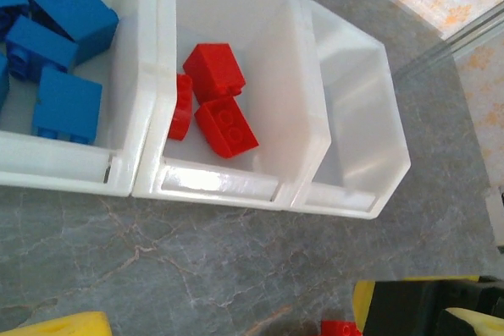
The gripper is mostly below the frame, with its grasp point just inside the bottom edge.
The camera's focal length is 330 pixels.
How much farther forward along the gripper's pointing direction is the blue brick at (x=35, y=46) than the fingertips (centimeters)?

14.0 centimeters

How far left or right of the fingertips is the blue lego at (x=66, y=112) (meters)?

Left: 0.119 meters

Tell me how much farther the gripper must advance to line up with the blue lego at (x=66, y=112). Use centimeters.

12.4 centimeters

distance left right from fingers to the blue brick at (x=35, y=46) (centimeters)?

Left: 13.7 centimeters

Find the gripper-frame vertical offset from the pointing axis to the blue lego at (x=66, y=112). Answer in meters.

Up: 0.037 meters

